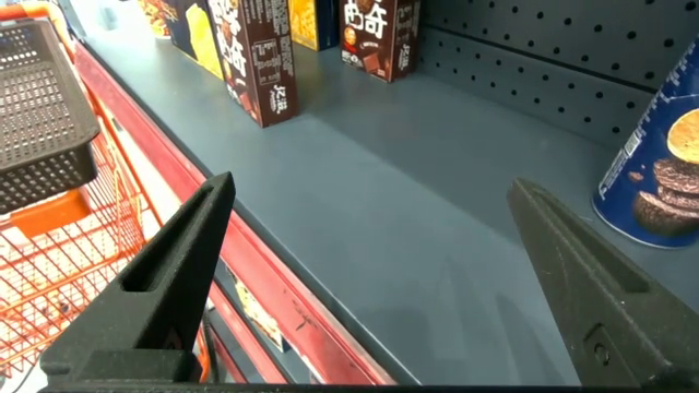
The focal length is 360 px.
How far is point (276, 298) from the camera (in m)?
0.25
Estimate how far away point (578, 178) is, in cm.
30.2
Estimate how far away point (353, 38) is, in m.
0.43
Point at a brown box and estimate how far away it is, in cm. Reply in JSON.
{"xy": [379, 22], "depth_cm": 38.8}
